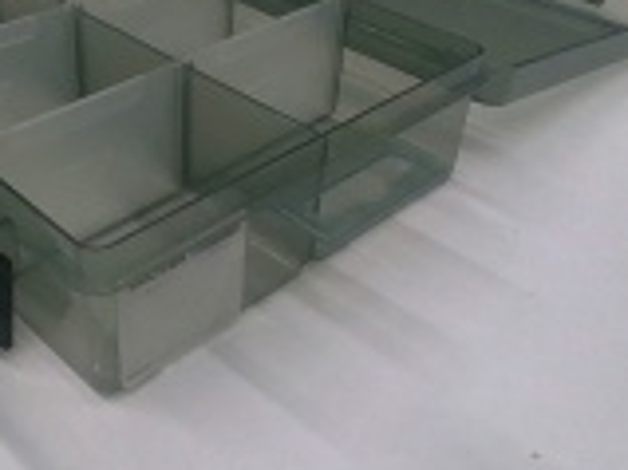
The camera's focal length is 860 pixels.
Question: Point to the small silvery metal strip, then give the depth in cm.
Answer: No small silvery metal strip in view, so I can't say.

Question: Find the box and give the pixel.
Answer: (88,112)

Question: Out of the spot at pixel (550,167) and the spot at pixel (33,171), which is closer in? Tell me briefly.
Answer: The spot at pixel (33,171), it seems.

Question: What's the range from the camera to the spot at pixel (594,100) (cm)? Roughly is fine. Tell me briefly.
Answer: About 31 cm from the camera.

